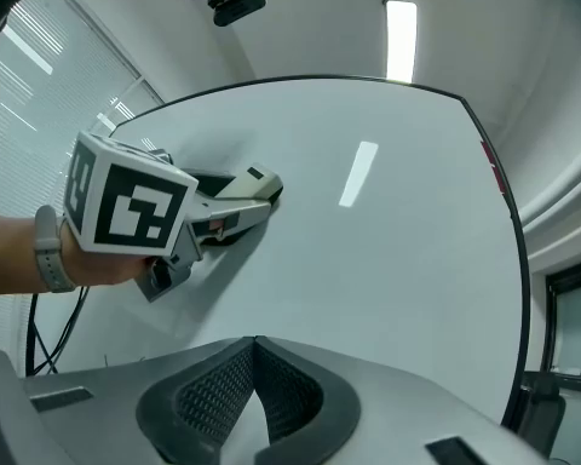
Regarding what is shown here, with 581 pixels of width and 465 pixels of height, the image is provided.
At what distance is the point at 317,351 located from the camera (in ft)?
0.28

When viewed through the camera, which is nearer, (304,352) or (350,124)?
(304,352)

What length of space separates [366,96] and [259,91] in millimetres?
246

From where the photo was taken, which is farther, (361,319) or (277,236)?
(277,236)

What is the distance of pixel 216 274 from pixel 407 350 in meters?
0.24

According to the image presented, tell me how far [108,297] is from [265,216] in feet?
1.14

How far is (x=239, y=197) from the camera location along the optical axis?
19.9 cm

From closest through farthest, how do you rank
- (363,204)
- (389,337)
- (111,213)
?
(111,213), (389,337), (363,204)

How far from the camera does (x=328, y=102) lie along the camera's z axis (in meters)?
0.32

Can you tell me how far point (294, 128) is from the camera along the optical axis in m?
0.30

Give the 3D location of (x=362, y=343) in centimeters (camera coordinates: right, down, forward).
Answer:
(7.9, 11.4, 17.0)

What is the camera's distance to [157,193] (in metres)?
0.10

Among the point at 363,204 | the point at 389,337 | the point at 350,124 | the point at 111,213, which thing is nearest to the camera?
the point at 111,213

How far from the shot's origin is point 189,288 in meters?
0.22

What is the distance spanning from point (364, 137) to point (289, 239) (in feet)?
0.67

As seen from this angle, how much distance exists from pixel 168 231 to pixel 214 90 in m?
0.56

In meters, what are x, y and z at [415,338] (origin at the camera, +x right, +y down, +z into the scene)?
(0.136, 0.108, 0.161)

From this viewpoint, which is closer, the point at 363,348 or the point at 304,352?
the point at 304,352

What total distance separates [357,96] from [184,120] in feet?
1.41

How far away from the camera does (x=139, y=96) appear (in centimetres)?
89.3

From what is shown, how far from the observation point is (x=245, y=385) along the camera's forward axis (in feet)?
0.27

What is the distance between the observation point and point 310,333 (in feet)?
0.60

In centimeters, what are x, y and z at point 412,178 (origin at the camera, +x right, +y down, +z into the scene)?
(16.9, -7.4, 23.1)
